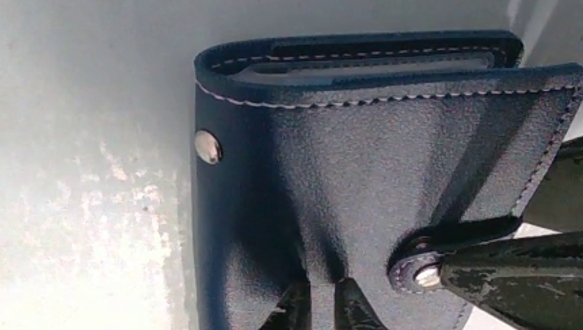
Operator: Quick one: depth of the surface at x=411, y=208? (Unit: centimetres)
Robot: 13.0
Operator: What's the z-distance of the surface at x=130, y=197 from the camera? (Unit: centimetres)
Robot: 12.6
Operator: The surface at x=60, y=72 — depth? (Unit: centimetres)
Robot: 10.4
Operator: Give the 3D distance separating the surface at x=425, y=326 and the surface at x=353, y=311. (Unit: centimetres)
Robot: 6.5
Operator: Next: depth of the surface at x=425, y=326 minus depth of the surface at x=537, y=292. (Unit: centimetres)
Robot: 4.7
